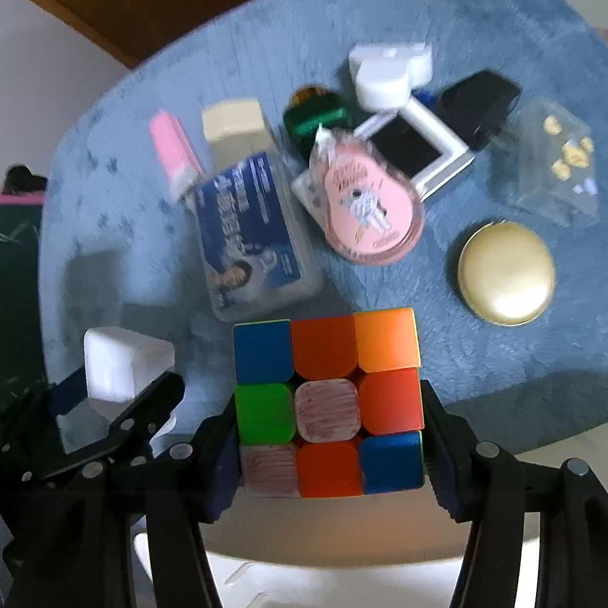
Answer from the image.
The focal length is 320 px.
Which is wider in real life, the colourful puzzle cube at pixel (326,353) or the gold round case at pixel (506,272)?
The gold round case

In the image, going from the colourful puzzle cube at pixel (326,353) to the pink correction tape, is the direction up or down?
Up

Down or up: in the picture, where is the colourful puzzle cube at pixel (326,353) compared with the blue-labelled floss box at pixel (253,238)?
Down

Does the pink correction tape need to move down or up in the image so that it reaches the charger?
Down

